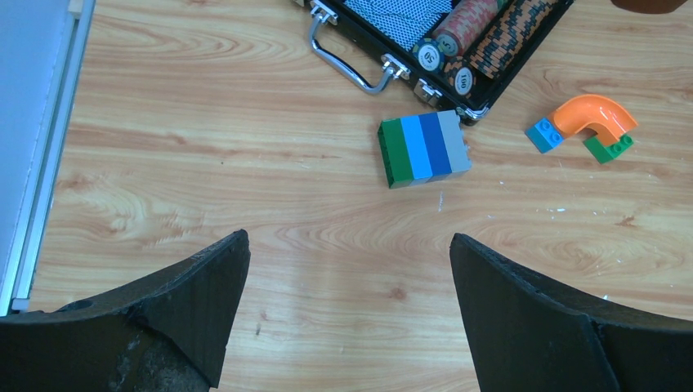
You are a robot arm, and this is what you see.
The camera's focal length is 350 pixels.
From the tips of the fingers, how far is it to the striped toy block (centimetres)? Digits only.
22.0
